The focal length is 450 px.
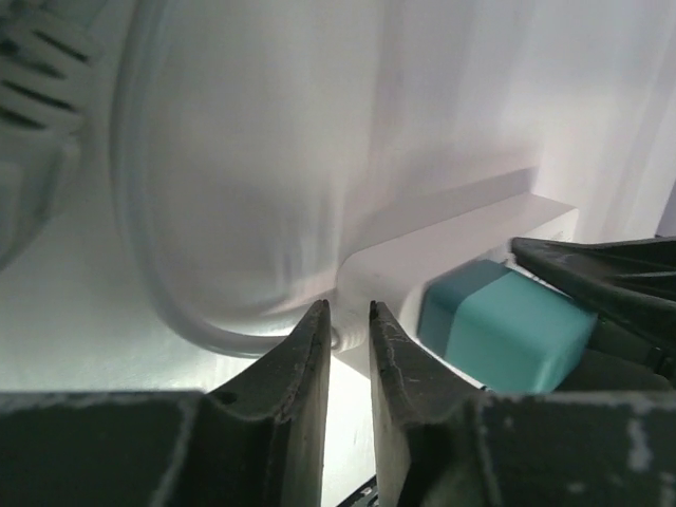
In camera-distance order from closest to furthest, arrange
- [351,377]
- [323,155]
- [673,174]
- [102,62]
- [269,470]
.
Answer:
[269,470]
[102,62]
[323,155]
[351,377]
[673,174]

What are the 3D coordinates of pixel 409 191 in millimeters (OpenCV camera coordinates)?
(29, -25, 185)

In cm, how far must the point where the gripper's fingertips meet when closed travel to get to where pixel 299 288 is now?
2.0

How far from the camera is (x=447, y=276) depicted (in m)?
0.16

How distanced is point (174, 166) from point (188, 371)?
2.43 inches

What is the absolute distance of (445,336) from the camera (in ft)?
0.50

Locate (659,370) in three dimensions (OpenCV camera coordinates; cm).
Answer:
(12.2, 4.4, 16.6)

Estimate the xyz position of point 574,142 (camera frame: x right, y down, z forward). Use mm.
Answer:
(157, -74, 295)

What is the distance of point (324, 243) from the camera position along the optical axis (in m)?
0.16

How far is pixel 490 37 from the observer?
0.616 ft

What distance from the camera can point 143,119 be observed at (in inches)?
4.05

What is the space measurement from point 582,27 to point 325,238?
20.5 cm

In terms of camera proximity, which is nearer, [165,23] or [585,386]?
[165,23]

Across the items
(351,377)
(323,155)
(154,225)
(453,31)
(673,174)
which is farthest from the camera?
(673,174)

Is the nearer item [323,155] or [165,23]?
[165,23]

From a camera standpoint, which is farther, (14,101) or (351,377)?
(351,377)

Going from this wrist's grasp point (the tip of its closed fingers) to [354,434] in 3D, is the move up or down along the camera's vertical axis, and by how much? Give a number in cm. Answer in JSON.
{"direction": "down", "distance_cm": 7.1}

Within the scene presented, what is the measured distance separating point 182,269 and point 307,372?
0.05 meters

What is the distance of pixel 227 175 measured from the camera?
124 mm

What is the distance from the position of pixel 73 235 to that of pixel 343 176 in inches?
3.29

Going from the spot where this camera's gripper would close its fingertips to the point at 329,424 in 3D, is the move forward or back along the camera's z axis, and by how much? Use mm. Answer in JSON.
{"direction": "forward", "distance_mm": 53}

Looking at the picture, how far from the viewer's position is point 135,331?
0.12 m

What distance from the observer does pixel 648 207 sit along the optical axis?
54.8cm

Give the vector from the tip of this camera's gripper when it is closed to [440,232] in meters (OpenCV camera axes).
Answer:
(0.040, -0.027, 0.040)

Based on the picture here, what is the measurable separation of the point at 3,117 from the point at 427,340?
13.0 centimetres

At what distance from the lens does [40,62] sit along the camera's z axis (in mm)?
74

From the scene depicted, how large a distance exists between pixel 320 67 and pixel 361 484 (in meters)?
0.21
